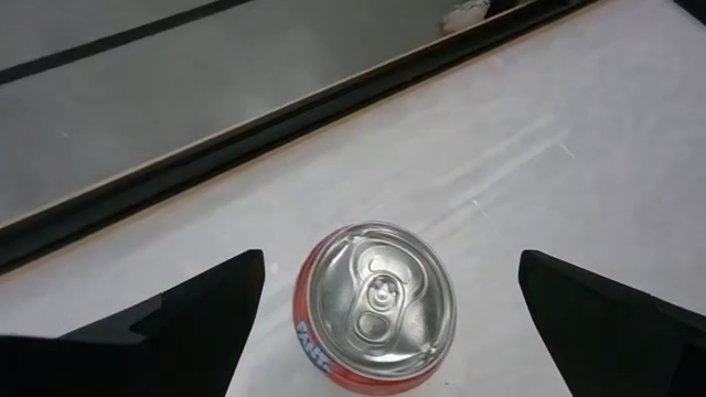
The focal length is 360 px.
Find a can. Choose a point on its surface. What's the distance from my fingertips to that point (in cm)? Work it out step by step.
Where the fingertips would meet: at (389, 264), depth ≈ 11.0 cm
Can: at (373, 291), depth ≈ 12.3 cm
Ahead = object depth - fingertip depth = 12.3 - 11.0 = 1.3 cm
Right of the fingertips ≈ -0.4 cm
Down from the fingertips ≈ 1.2 cm
Total distance = √(ahead² + right² + down²) = √(1.3² + (-0.4)² + 1.2²) = 1.8 cm
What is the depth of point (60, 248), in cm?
24.1
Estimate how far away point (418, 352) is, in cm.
11.9
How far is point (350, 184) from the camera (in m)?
0.279
